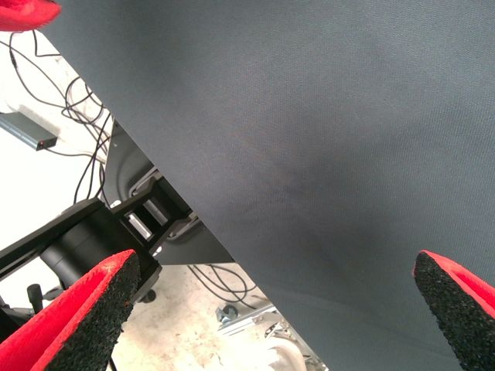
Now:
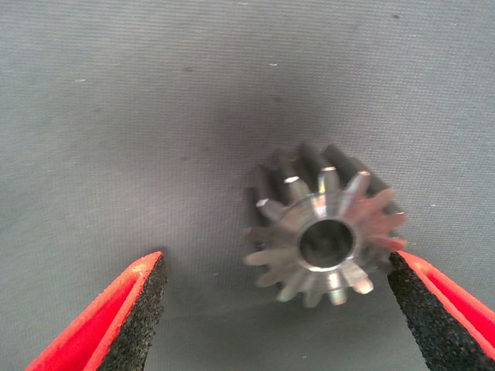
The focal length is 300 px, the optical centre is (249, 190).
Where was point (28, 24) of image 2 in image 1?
out of view
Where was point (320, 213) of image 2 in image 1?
out of view
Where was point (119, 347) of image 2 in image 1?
on the gripper
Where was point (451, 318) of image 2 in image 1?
on the gripper
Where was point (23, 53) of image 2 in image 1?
out of view
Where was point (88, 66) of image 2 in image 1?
out of view
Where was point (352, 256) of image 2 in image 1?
out of view
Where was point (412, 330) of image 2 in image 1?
on the gripper
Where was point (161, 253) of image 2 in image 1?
on the gripper
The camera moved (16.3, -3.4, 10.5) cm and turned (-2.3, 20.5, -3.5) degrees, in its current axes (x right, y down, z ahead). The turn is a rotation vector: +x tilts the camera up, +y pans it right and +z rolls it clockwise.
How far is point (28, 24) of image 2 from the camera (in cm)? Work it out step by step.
In image 1: out of view, so can't triangulate
Depth ≈ 7.3 cm
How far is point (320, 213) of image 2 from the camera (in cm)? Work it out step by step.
In image 1: out of view, so can't triangulate
Depth ≈ 7.2 cm
